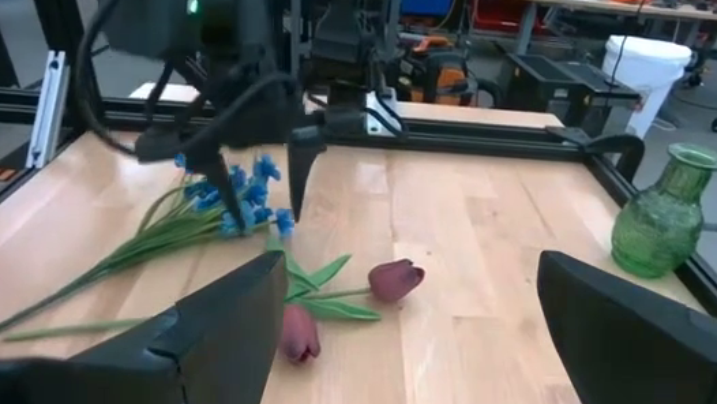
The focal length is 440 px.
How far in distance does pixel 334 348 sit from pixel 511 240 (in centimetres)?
24.0

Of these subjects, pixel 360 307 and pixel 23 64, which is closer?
pixel 360 307

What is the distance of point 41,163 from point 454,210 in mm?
499

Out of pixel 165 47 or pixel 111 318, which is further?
pixel 111 318

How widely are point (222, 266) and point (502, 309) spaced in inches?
10.29

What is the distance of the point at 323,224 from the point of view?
484mm

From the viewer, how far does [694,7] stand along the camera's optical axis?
2.81 metres

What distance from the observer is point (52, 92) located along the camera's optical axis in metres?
0.56

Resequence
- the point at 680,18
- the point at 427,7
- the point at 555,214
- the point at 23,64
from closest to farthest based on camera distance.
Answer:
the point at 555,214, the point at 680,18, the point at 23,64, the point at 427,7

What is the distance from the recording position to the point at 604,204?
55.8cm

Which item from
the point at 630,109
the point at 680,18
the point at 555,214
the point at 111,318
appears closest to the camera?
the point at 111,318

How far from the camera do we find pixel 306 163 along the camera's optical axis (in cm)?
38.3

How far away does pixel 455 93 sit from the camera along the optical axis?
6.864 ft

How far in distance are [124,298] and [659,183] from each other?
50.5 centimetres

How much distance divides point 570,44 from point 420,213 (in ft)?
11.51

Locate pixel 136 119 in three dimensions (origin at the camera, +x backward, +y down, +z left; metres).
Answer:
(-0.625, -0.116, 0.311)

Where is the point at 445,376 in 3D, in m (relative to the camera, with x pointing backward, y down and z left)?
(-0.339, 0.134, -0.067)

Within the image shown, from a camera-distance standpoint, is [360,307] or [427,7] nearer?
[360,307]

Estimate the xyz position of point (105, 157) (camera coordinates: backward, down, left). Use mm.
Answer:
(-565, -56, 321)

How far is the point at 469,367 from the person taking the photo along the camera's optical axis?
0.35 meters

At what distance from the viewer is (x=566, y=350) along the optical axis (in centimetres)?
9.2

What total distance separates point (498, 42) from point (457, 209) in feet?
11.68

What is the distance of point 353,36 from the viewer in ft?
1.76
